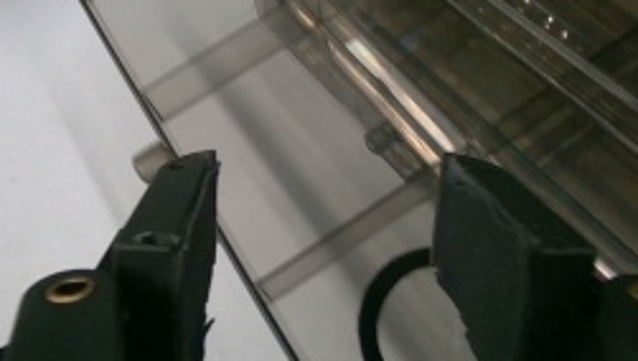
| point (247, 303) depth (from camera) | 21.9 centimetres. |
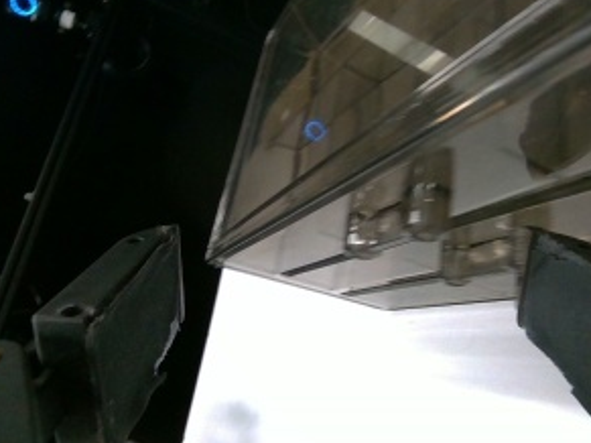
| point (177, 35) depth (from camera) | 136.3 centimetres. |
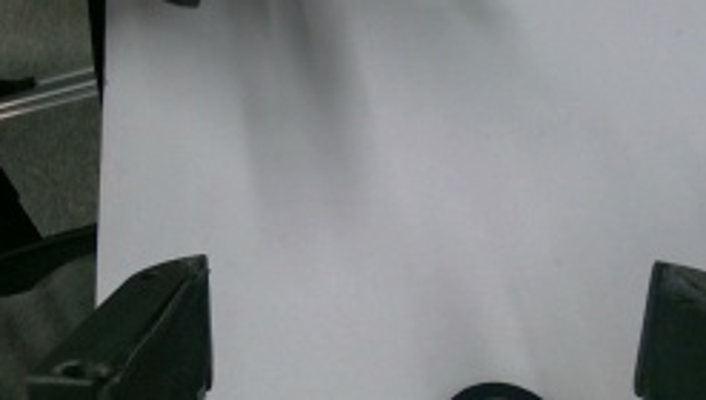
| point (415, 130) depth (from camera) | 26.5 centimetres. |
